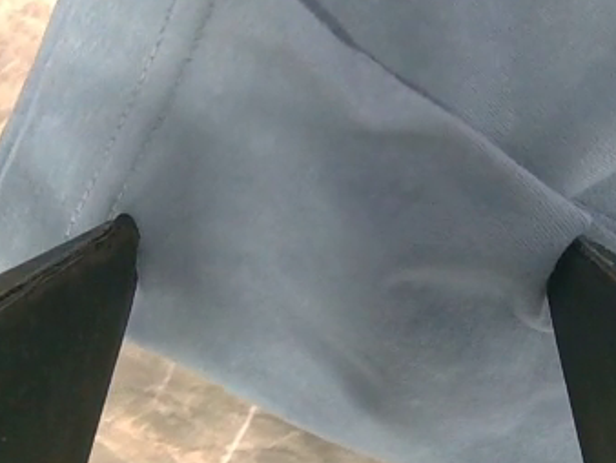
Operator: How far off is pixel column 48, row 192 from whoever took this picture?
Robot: From where the picture was taken, pixel column 48, row 192 is about 15.6 centimeters away.
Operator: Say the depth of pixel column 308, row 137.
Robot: Pixel column 308, row 137 is at a depth of 14.9 centimeters.
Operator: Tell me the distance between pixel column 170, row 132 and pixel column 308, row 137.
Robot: The direct distance between pixel column 170, row 132 and pixel column 308, row 137 works out to 2.8 centimeters.
